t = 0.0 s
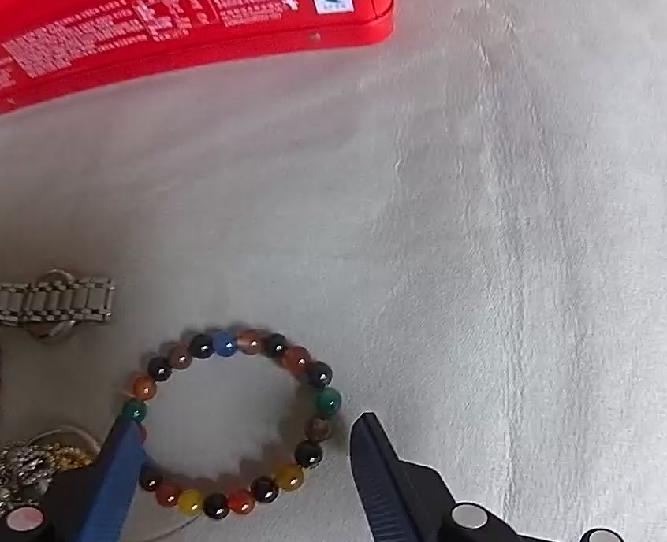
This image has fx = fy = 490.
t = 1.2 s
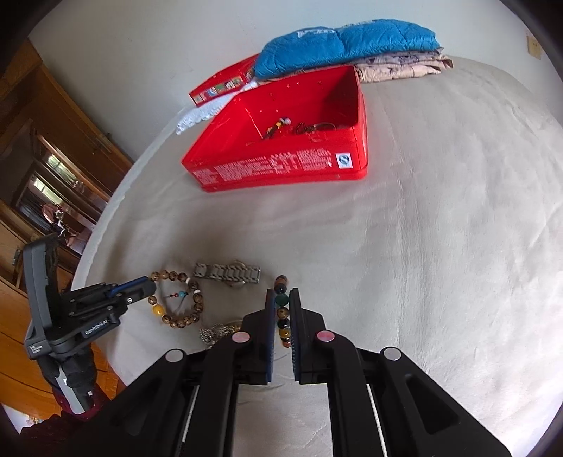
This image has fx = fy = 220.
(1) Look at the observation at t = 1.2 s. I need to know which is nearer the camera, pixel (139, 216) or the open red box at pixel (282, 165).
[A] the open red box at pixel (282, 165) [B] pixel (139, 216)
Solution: A
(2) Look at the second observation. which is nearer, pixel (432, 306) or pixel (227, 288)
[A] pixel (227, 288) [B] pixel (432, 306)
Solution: B
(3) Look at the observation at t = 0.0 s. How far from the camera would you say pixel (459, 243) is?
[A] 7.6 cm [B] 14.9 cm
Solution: B
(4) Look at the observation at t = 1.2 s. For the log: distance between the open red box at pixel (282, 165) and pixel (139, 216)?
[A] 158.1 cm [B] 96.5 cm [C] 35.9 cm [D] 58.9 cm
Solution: C
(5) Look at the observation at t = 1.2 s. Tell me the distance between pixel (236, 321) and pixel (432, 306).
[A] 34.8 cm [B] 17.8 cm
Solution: B
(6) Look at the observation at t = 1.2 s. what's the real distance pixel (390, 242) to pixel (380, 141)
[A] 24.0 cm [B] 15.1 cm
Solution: B
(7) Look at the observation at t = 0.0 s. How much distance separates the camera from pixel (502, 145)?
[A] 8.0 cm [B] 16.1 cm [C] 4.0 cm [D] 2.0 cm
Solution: B
